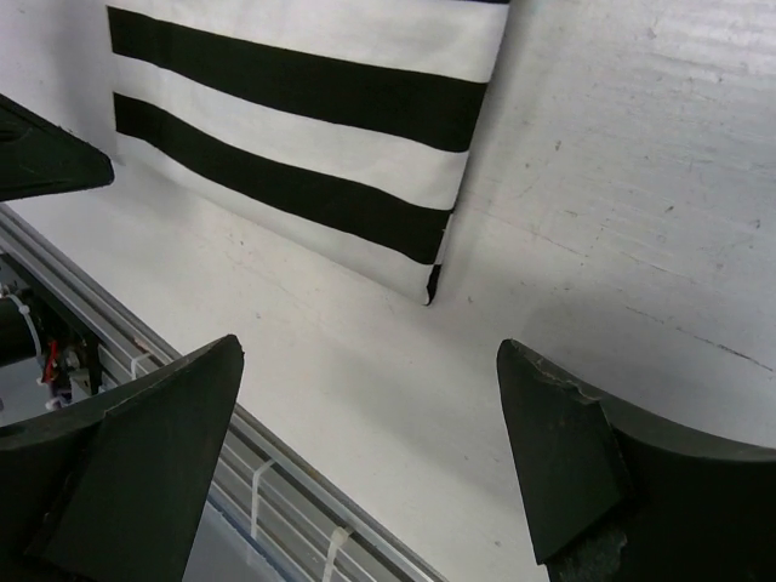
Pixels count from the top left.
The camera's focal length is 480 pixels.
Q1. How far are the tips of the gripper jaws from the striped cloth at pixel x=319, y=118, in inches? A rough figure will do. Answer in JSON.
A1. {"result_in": 3}

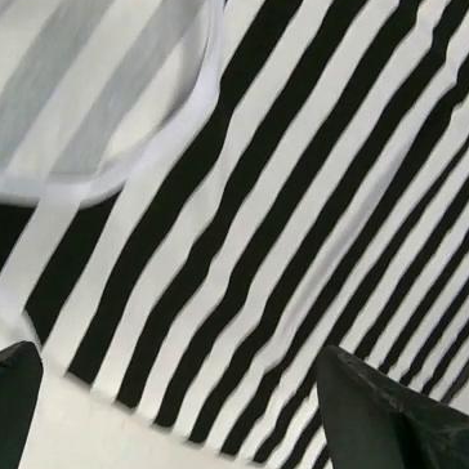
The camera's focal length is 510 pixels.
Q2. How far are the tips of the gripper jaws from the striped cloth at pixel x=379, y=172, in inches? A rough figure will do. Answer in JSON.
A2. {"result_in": 11}

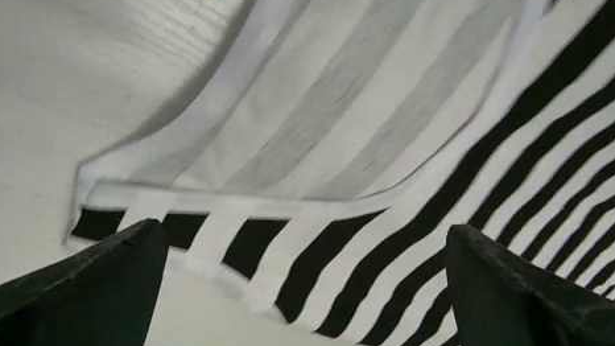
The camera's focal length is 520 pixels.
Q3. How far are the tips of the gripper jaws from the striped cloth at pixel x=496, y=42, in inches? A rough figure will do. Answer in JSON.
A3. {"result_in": 6}

